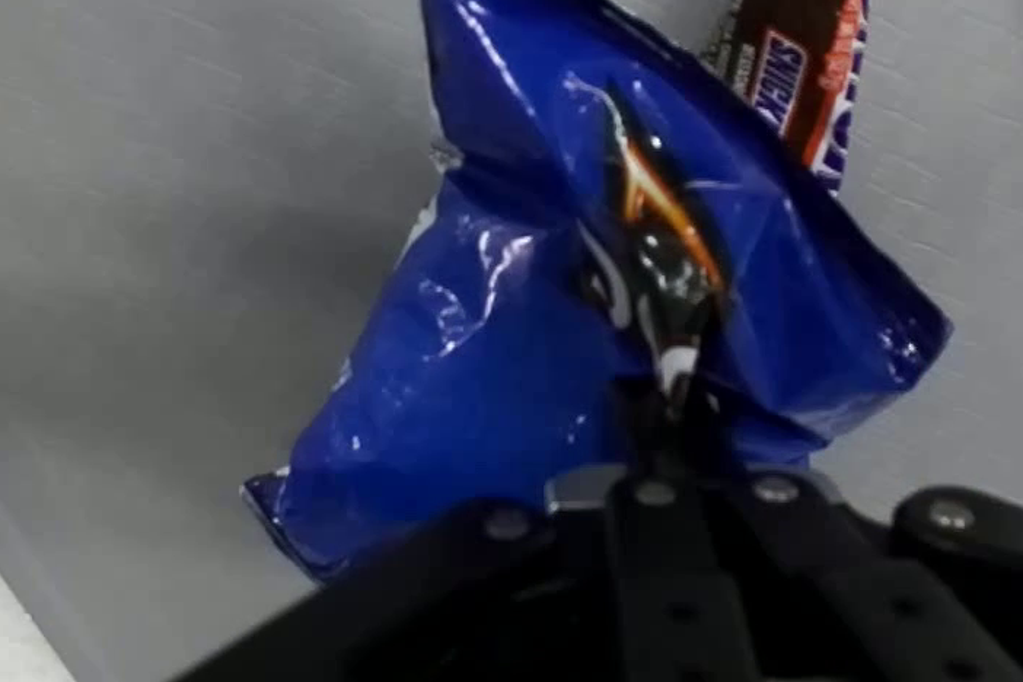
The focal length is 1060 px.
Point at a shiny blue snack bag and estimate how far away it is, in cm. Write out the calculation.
Position in the image: (636, 248)
Edges: (410, 244), (911, 384)
Apparent span = √((911 - 410)² + (384 - 244)²) = 520 px
True span ≈ 7.4 cm
Distance = focal length × true span / apparent span = 1060 × 7.4 / 520 = 15.1 cm
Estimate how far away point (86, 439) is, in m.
0.29
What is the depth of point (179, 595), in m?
0.31
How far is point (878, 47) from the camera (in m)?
0.23
